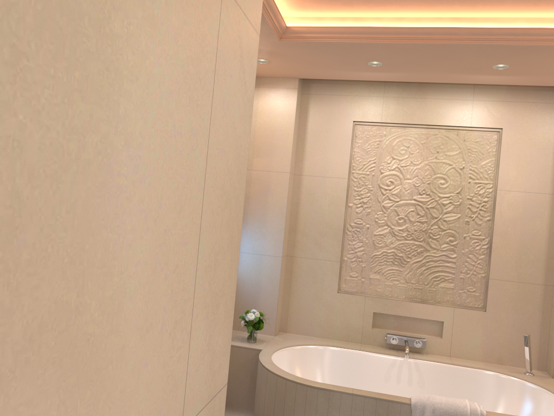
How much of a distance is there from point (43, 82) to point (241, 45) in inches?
18.8

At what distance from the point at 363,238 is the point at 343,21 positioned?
160 cm

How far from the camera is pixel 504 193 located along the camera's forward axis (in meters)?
3.44

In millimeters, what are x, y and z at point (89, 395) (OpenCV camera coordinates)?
(-173, 173, 443)

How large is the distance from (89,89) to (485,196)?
138 inches

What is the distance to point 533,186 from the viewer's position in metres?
3.40

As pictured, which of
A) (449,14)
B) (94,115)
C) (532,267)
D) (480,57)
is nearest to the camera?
(94,115)

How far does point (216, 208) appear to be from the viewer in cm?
73

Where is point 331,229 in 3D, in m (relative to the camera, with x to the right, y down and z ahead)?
(0.42, 0.17, 3.70)

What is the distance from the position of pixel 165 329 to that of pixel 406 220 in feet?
10.5

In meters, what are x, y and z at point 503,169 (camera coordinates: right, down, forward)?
(1.63, -0.27, 3.44)

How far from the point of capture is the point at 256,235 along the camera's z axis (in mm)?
3677

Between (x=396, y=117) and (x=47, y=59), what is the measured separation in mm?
3484

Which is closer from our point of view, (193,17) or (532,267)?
(193,17)

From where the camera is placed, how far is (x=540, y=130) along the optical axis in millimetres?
3399

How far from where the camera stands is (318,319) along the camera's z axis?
146 inches

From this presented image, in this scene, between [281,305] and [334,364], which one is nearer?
[334,364]

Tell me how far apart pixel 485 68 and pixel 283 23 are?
1.31 meters

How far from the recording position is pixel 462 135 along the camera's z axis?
11.6ft

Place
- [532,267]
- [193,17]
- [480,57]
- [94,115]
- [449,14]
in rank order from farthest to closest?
[532,267] → [480,57] → [449,14] → [193,17] → [94,115]

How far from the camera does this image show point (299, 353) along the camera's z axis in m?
3.45

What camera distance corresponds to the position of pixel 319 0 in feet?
8.61
